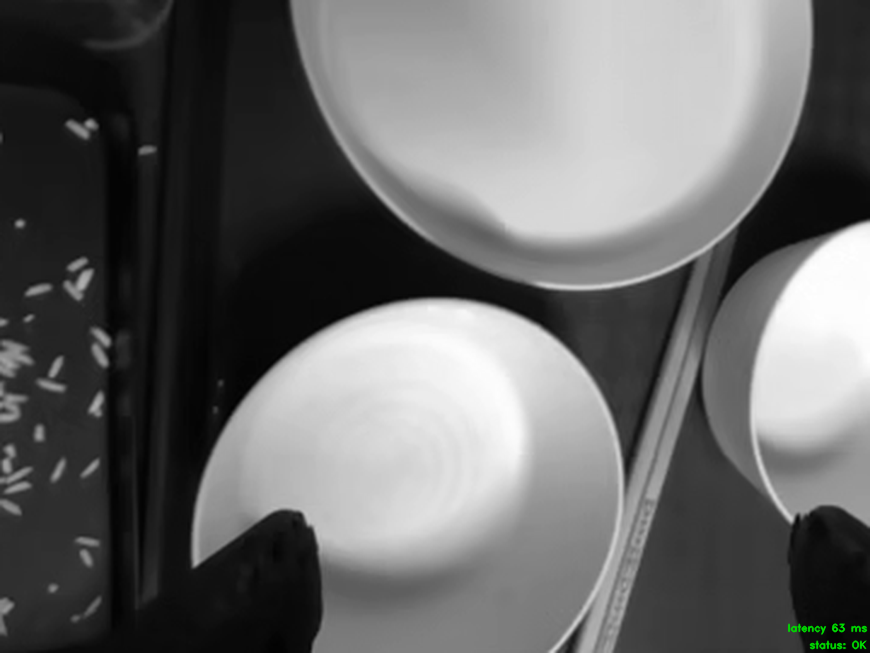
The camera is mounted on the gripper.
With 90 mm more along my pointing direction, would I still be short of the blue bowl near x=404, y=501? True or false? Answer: True.
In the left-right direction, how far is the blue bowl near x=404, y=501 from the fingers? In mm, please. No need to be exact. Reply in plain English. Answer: Should be 47 mm to the left.
